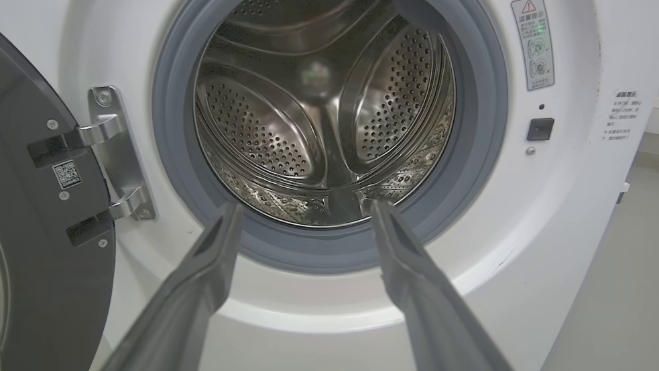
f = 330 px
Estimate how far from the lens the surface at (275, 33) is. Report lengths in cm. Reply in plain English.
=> Close to 61.8 cm.
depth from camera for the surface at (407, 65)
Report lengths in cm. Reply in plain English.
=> Depth: 69.0 cm.
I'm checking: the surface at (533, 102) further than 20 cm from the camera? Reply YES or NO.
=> YES
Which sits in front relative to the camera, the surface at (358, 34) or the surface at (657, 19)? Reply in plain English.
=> Looks like the surface at (657, 19).
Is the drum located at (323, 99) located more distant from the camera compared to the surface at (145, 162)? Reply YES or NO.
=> YES
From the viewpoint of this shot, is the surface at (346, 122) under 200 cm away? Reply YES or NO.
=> YES
